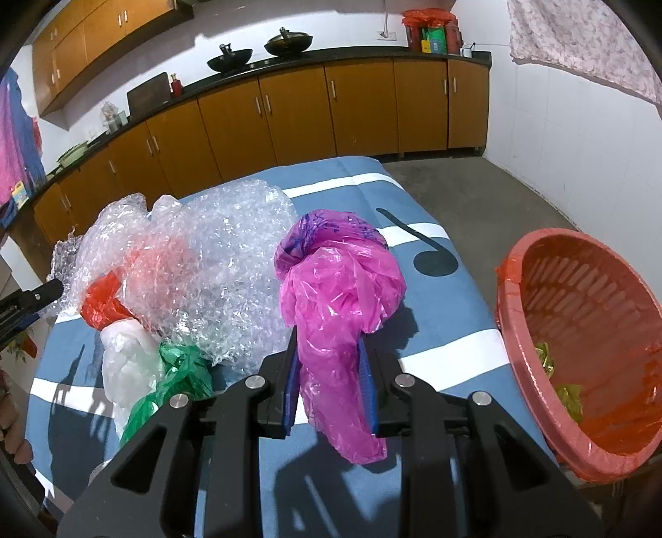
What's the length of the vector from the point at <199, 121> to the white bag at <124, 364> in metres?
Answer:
About 1.553 m.
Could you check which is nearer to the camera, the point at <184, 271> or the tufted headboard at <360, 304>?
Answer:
I can't answer that: there isn't a tufted headboard in the photo.
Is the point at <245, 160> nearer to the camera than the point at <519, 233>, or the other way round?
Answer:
The point at <519, 233> is in front.
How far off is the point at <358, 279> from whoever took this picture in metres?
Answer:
Estimated at 0.110 m.
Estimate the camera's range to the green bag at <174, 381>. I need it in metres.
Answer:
Estimated at 0.111 m.
